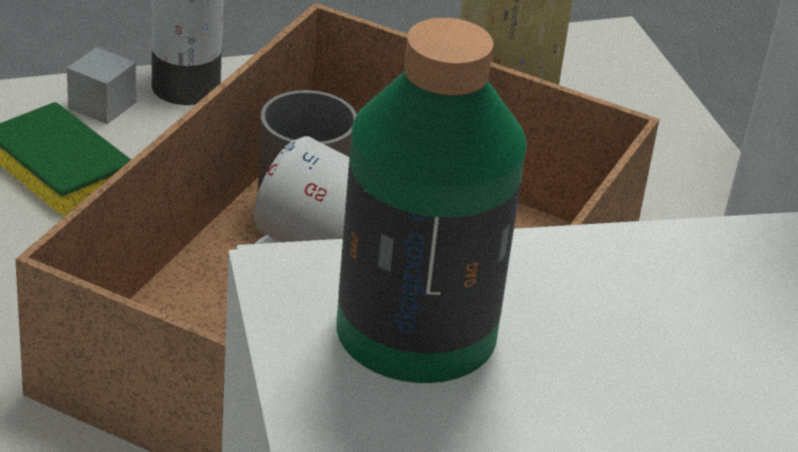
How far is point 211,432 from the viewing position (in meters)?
1.182

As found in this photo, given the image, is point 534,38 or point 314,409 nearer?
point 314,409

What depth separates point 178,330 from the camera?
1145mm

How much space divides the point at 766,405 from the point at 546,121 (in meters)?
0.747

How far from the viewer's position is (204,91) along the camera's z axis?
1556 millimetres

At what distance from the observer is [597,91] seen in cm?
162.9

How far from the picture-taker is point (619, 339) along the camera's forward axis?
716 millimetres

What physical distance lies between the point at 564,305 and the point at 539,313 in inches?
0.46

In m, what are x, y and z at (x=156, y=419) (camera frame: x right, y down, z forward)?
(-0.160, 0.128, 1.201)

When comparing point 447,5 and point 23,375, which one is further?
point 447,5

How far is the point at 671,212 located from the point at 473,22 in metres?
0.225

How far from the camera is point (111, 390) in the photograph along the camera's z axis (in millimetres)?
1208

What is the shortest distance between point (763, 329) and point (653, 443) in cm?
8.8

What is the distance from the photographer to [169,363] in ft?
3.824

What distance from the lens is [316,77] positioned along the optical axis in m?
1.509

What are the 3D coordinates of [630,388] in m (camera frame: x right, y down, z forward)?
(0.089, 0.062, 0.694)

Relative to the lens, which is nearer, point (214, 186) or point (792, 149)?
point (792, 149)
